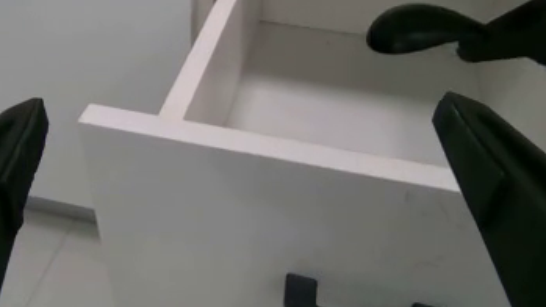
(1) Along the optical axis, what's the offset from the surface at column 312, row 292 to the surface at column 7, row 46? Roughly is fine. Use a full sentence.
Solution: The difference in camera distance, the surface at column 7, row 46 minus the surface at column 312, row 292, is 24 centimeters.
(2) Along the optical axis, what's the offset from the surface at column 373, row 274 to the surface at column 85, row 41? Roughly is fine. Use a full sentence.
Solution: The difference in camera distance, the surface at column 85, row 41 minus the surface at column 373, row 274, is 23 centimeters.
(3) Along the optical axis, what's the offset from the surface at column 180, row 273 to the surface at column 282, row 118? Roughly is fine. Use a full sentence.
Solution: The difference in camera distance, the surface at column 282, row 118 minus the surface at column 180, row 273, is 22 centimeters.
